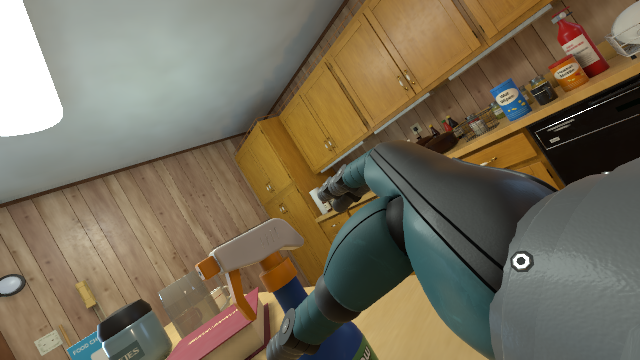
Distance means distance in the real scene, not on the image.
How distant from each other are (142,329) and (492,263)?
3.927ft

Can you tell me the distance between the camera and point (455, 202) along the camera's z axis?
0.07 metres

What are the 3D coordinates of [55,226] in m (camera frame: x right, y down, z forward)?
(-2.327, 0.409, 2.228)

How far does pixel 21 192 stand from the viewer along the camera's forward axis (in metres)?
2.11

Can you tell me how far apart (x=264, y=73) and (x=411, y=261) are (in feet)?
9.10

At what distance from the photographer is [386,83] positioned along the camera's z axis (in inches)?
76.34

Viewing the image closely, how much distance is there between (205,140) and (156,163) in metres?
0.60

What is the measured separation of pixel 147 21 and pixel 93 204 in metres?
1.94

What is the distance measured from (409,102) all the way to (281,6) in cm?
118.3

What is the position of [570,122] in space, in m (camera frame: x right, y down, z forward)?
(1.134, -0.260, 1.147)

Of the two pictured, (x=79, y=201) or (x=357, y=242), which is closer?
(x=357, y=242)

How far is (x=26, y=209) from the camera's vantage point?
2170mm

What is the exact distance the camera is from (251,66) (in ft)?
7.63

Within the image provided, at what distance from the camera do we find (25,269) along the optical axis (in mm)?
2040

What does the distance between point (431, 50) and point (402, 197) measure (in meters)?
1.92

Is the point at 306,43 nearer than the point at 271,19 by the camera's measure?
No

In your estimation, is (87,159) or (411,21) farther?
(87,159)

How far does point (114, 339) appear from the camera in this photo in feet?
2.82

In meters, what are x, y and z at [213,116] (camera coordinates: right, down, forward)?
(-1.160, -0.692, 2.758)

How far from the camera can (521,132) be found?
1.29 meters

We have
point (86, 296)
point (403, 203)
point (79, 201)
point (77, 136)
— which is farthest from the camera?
point (79, 201)

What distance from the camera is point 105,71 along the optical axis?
154.1cm

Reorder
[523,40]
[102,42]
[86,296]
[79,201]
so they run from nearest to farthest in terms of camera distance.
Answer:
[102,42] < [523,40] < [86,296] < [79,201]
